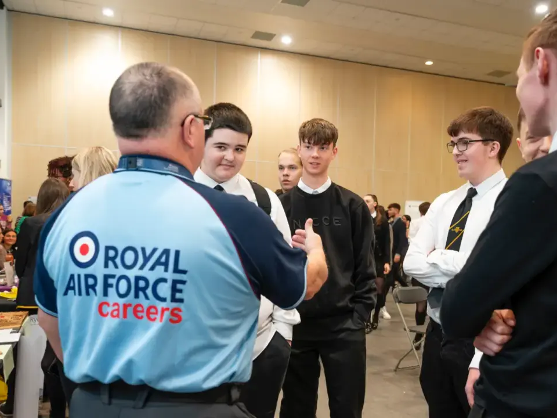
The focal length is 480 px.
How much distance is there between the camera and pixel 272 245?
118 cm

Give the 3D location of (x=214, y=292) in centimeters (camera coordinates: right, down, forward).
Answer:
(-15, 20, 114)

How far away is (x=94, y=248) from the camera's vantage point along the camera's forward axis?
113 cm

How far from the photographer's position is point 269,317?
2.12m

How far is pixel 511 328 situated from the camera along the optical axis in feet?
3.31

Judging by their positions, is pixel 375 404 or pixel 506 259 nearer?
pixel 506 259

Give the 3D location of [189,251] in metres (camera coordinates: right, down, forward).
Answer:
(-0.20, 0.09, 1.10)

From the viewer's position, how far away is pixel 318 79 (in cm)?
1187

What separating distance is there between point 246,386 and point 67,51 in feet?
31.9

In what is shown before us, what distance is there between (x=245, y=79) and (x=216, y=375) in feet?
34.8

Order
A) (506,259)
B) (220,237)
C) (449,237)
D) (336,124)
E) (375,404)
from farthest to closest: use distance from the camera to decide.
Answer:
(336,124), (375,404), (449,237), (220,237), (506,259)

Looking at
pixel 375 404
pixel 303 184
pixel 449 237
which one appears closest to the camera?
pixel 449 237

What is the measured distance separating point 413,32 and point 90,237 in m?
10.3

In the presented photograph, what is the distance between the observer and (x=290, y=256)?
1224 millimetres

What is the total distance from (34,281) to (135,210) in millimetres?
418

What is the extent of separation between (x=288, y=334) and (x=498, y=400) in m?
1.21

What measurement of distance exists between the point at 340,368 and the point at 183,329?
1509 mm

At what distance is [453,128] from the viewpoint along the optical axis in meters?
2.17

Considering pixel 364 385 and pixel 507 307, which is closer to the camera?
pixel 507 307

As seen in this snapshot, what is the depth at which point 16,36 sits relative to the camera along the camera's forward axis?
31.8ft

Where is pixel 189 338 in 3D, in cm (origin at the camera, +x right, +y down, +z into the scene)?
(-20, 30, 112)

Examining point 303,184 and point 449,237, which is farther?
point 303,184

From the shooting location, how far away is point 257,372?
6.80 ft
